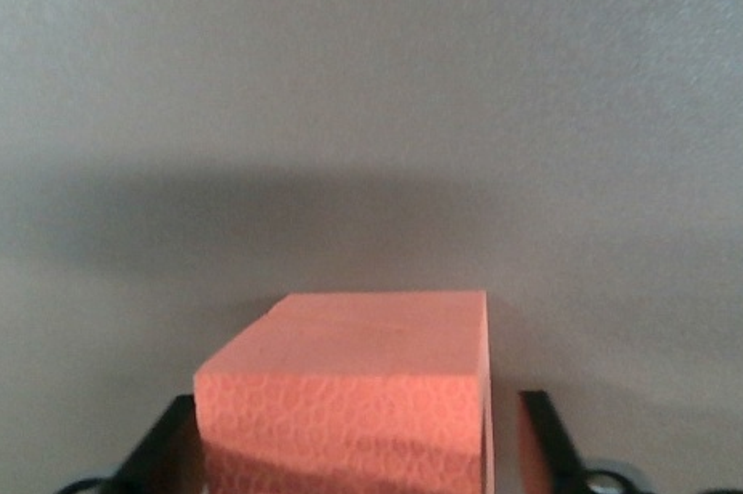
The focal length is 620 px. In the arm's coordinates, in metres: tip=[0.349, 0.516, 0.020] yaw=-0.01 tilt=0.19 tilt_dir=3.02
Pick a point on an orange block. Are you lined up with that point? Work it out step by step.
Orange block: pixel (347, 429)
Going straight down, the gripper lands at: (364, 408)
Offset right in the picture ≈ 0.009 m (measured parallel to the ground, though from here the point appears left of the landing spot)
Offset up in the picture ≈ 0.017 m (measured parallel to the ground, though from here the point appears below the landing spot)
Picture right, in the arm's axes = (cos(yaw), sin(yaw)) = (cos(-0.01), sin(-0.01)) = (1.000, -0.010)
Picture up, in the arm's axes = (-sin(yaw), cos(yaw)) = (0.010, 1.000)
Move = offset right × picture right + offset up × picture up = 0.009 × (1.000, -0.010) + 0.017 × (0.010, 1.000) = (0.009, 0.017) m
Target = tip + move = (0.349, 0.516) + (0.009, 0.017) = (0.358, 0.533) m
Distance to move = √(0.009² + 0.017²) = 0.019 m
Lined up (within 0.02 m)? 0.019 < 0.02, so yes
